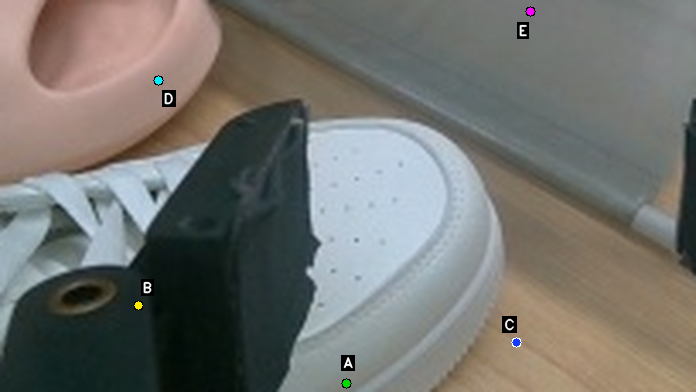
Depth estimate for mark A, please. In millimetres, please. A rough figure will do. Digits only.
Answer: 204
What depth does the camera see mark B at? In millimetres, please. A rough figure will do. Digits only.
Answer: 69
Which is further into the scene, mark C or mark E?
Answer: mark E
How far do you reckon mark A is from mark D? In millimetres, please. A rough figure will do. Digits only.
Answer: 149
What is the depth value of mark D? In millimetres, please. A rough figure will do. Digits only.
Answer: 293
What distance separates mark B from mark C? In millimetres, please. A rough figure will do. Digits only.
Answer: 198
